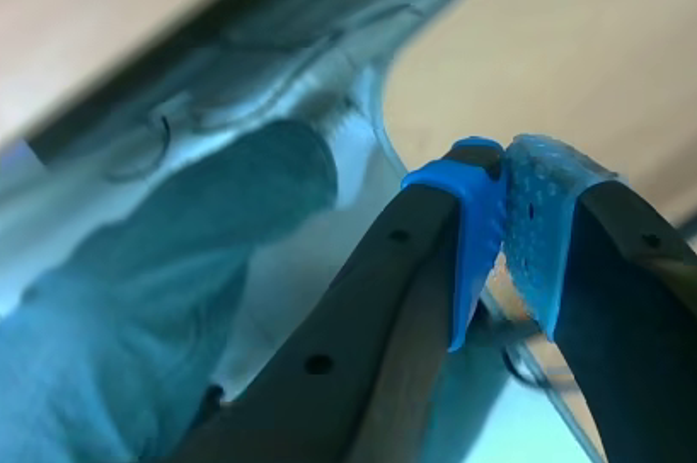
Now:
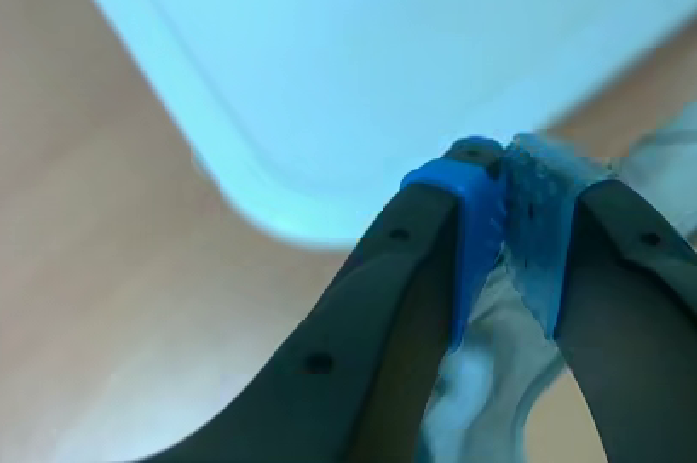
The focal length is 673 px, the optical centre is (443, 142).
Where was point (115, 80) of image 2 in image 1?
out of view
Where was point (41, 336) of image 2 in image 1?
out of view
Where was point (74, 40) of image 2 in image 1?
out of view
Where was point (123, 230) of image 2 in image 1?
out of view
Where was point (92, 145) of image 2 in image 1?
out of view
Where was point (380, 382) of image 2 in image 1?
on the gripper
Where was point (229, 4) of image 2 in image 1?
out of view
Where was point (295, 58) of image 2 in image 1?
out of view
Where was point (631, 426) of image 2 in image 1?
on the gripper
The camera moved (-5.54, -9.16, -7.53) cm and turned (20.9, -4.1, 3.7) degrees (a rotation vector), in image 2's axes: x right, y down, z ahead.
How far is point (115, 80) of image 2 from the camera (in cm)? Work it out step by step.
In image 1: out of view, so can't triangulate
Estimated depth ≈ 53.3 cm
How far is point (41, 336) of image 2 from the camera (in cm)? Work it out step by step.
In image 1: out of view, so can't triangulate
Estimated depth ≈ 51.2 cm
